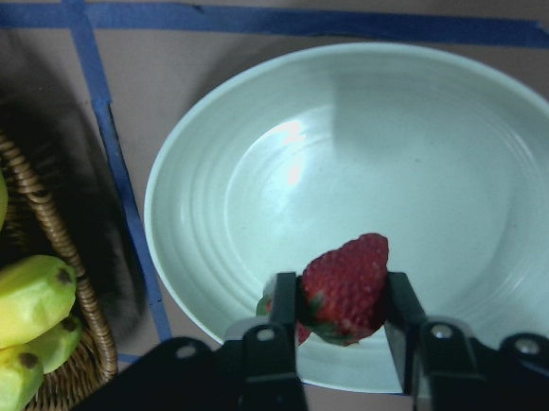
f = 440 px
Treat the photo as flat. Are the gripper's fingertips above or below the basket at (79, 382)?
above
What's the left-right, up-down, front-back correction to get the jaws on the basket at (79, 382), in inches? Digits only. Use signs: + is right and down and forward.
-6.2, +4.1, +3.7
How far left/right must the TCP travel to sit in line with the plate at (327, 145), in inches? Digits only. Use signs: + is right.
-0.2
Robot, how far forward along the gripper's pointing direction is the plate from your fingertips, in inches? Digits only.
1.5
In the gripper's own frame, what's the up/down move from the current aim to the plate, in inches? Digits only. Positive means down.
-2.0
